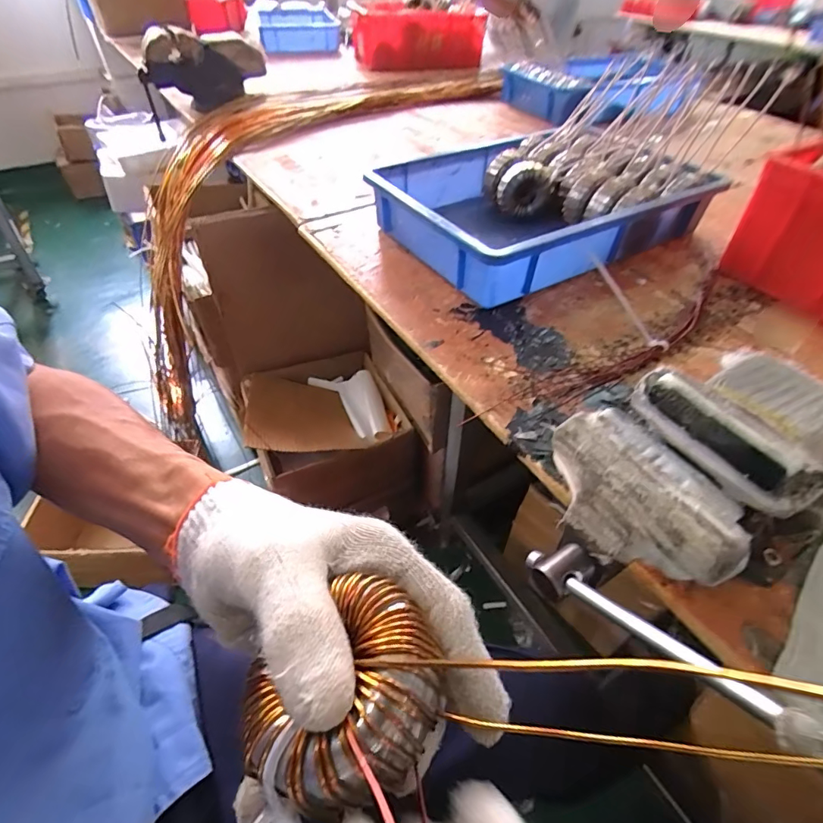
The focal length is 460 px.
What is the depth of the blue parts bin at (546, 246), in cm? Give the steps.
Edge pixels: (402, 247), (721, 177)
Actual span ≈ 46.1 cm
Apparent span = √((721 - 402)² + (247 - 177)²) = 327 px
Depth = focal length × actual span / apparent span = 460 × 46.1 / 327 = 64.9 cm
